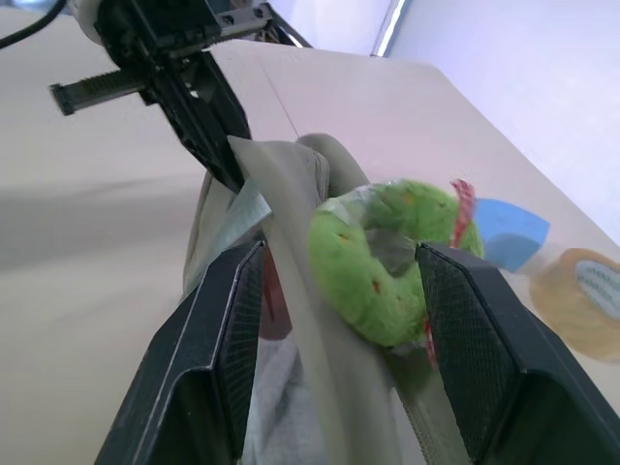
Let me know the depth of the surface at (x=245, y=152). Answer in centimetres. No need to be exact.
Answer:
16
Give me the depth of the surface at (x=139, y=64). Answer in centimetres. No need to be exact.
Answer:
17
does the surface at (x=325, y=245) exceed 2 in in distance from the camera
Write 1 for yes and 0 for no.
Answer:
1
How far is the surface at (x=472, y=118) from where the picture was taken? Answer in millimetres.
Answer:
720
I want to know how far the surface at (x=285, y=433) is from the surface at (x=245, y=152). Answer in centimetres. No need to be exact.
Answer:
16
